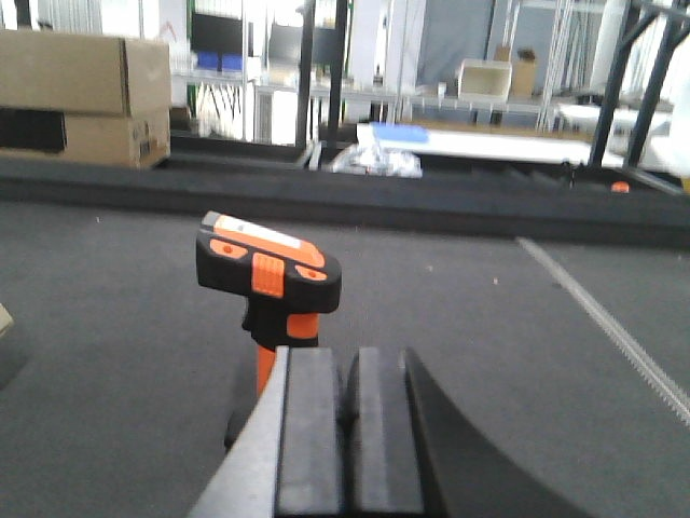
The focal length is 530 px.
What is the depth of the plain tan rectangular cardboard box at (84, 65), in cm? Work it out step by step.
Real size ≈ 12.9 cm
Edges: (82, 112), (87, 35)
Size in pixels = √((87 − 82)² + (112 − 35)²) = 77 px
Depth = focal length × real size / size in pixels = 530 × 12.9 / 77 = 88.8 cm
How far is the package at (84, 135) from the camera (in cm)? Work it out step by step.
Real size ≈ 8.4 cm
Edges: (84, 115), (85, 162)
Size in pixels = √((85 − 84)² + (162 − 115)²) = 47 px
Depth = focal length × real size / size in pixels = 530 × 8.4 / 47 = 94.7 cm
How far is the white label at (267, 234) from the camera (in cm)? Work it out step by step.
Real size ≈ 5.8 cm
Edges: (219, 220), (300, 244)
Size in pixels = √((300 − 219)² + (244 − 220)²) = 84 px
Depth = focal length × real size / size in pixels = 530 × 5.8 / 84 = 36.6 cm
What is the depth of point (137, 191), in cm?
95.8
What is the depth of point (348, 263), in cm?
80.0
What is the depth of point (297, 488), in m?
0.08
